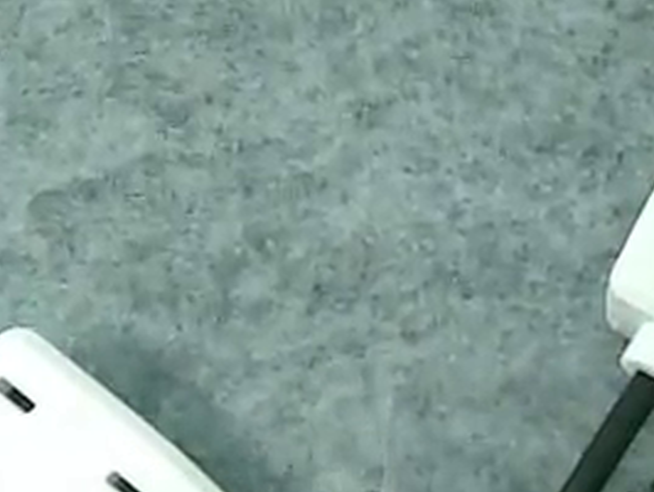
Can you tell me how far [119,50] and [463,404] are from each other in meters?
0.08

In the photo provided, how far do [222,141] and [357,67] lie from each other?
2.4cm

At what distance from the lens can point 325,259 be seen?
0.550 feet

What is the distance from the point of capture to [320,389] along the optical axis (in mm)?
162

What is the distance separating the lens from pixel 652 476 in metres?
0.15

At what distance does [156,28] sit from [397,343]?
62 mm

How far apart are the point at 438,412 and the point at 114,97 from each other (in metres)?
0.07

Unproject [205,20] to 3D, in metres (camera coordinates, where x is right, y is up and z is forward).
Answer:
(-0.018, 0.035, 0.181)

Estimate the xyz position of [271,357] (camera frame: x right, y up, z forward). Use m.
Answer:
(-0.008, -0.016, 0.164)

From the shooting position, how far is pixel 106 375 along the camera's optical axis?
0.17 metres

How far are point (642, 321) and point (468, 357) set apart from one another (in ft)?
0.09

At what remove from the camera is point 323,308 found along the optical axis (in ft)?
0.54

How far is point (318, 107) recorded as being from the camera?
175mm

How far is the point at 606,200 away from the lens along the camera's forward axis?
0.544ft

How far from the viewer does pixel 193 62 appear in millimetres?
179

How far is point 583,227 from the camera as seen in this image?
0.542ft

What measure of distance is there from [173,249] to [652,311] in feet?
0.23

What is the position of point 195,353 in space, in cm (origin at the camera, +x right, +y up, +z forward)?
(-1.9, -1.6, 16.5)
